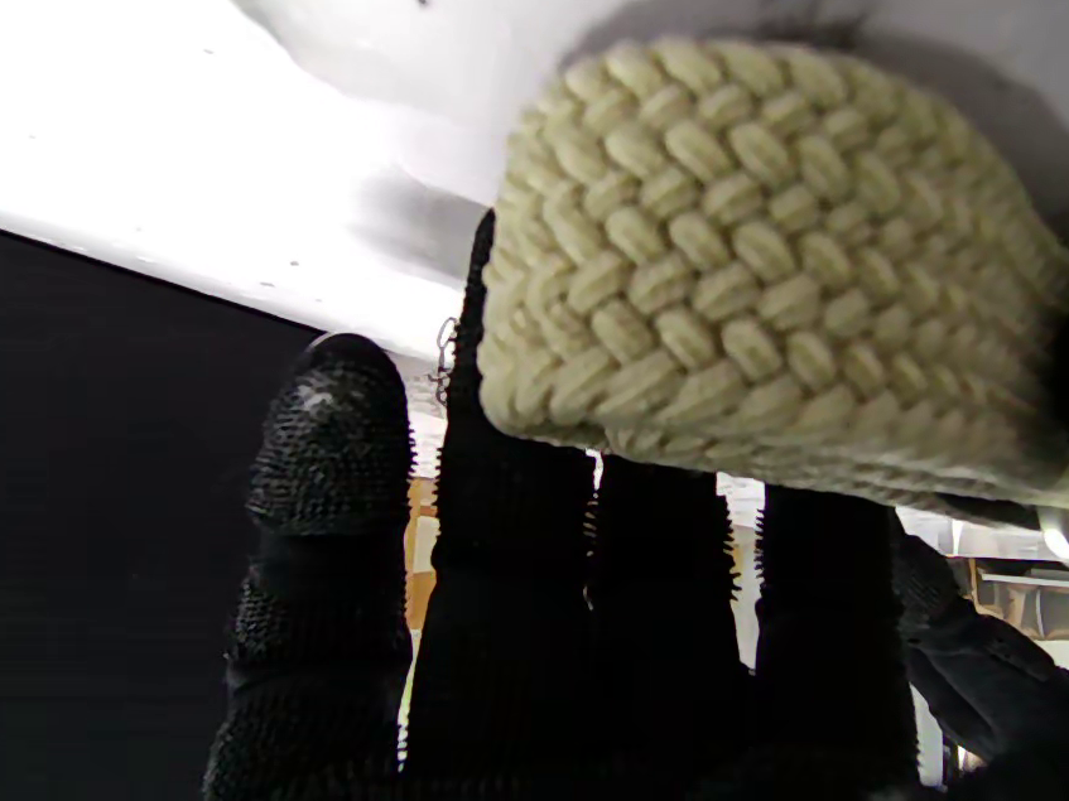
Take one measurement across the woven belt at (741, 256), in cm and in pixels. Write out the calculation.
Physical span: about 6.1 cm
Edges: (497, 214), (1064, 313)
Span in the image = sqrt((1064 - 497)^2 + (313 - 214)^2) = 576 px
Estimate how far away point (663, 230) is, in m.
0.061
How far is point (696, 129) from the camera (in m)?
0.060
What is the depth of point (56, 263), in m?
0.133
